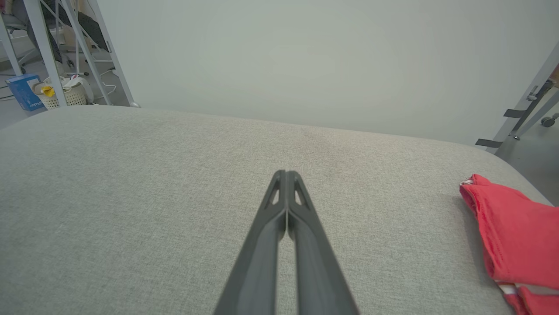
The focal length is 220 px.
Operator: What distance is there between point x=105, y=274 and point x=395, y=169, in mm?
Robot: 373 mm
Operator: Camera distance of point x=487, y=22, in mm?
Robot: 393 mm
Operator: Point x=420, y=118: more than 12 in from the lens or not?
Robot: yes
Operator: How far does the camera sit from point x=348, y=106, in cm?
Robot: 53.0 cm
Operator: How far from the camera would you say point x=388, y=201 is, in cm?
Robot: 26.9 cm
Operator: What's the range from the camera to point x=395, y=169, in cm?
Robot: 32.3 cm
